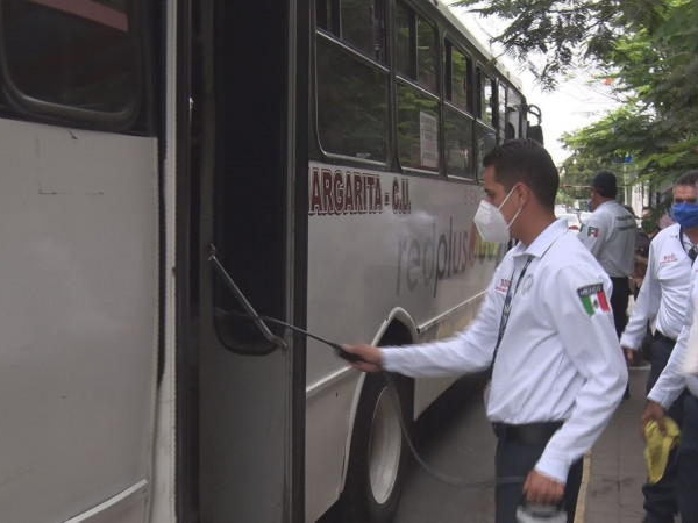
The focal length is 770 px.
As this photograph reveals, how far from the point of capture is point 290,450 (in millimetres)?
3060

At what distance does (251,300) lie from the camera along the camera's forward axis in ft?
10.2

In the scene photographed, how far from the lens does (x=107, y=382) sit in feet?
7.09

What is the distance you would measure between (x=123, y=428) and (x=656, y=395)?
2.18 m

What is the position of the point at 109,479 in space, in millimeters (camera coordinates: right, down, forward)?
(-674, 615, 2182)

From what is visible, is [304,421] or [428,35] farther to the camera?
[428,35]

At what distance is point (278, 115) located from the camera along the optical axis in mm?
3008

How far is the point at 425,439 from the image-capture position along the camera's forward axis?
20.0 feet

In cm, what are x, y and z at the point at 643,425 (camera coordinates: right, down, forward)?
(129, 72, 333)

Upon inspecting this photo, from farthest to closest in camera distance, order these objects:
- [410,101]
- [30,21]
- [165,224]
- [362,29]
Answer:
[410,101] → [362,29] → [165,224] → [30,21]

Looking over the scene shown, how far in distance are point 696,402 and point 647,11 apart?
9.32 ft

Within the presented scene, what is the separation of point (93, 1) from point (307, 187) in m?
1.19

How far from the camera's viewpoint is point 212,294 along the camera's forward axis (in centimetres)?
311

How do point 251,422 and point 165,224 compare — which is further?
point 251,422

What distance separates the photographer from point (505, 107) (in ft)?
27.2

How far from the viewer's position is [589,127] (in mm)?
9257

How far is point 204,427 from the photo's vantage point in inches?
124

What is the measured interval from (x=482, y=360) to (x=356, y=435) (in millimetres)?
1442

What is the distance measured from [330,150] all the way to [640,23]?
106 inches

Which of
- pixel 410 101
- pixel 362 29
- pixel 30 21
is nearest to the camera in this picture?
pixel 30 21

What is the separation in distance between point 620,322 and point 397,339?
145 inches

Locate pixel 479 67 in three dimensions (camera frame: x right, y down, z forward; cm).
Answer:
(117, -173, 683)

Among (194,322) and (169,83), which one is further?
(194,322)
